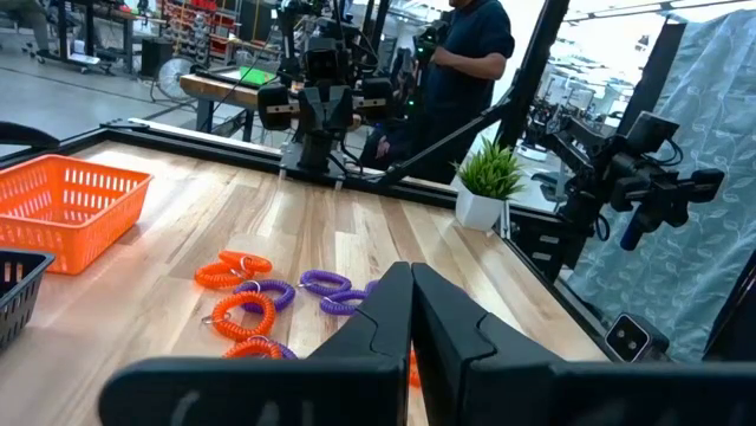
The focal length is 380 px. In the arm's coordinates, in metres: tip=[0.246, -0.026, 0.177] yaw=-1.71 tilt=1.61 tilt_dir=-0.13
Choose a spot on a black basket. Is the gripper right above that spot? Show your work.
Black basket: at (25, 265)
Where the gripper would land: below the image
Error right in the image ≈ -0.245 m
Error up in the image ≈ 0.147 m
Image right, in the arm's axes = (cos(yaw), sin(yaw)) = (cos(-1.71), sin(-1.71)) = (-0.139, -0.990)
Image up, in the arm's axes = (-sin(yaw), cos(yaw)) = (0.990, -0.139)
Move = error right × image right + error up × image up = -0.245 × (-0.139, -0.990) + 0.147 × (0.990, -0.139) = (0.180, 0.222) m
New position = tip + move = (0.246, -0.026) + (0.180, 0.222) = (0.426, 0.196) m
Distance to move = √(0.180² + 0.222²) = 0.286 m
Lined up (within 0.02 m)? 0.286 ≥ 0.02, so no
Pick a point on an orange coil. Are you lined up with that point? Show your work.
Orange coil: at (232, 330)
Where the gripper would land: below the image
Error right in the image ≈ -0.099 m
Error up in the image ≈ 0.166 m
Image right, in the arm's axes = (cos(yaw), sin(yaw)) = (cos(-1.71), sin(-1.71)) = (-0.139, -0.990)
Image up, in the arm's axes = (-sin(yaw), cos(yaw)) = (0.990, -0.139)
Move = error right × image right + error up × image up = -0.099 × (-0.139, -0.990) + 0.166 × (0.990, -0.139) = (0.178, 0.075) m
New position = tip + move = (0.246, -0.026) + (0.178, 0.075) = (0.424, 0.049) m
Distance to move = √(0.178² + 0.075²) = 0.193 m
Lined up (within 0.02 m)? 0.193 ≥ 0.02, so no
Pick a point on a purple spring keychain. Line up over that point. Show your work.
Purple spring keychain: at (313, 277)
Where the gripper would land: below the image
Error right in the image ≈ -0.052 m
Error up in the image ≈ 0.288 m
Image right, in the arm's axes = (cos(yaw), sin(yaw)) = (cos(-1.71), sin(-1.71)) = (-0.139, -0.990)
Image up, in the arm's axes = (-sin(yaw), cos(yaw)) = (0.990, -0.139)
Move = error right × image right + error up × image up = -0.052 × (-0.139, -0.990) + 0.288 × (0.990, -0.139) = (0.292, 0.011) m
New position = tip + move = (0.246, -0.026) + (0.292, 0.011) = (0.538, -0.015) m
Distance to move = √(0.292² + 0.011²) = 0.292 m
Lined up before the move (within 0.02 m)? 0.292 ≥ 0.02, so no
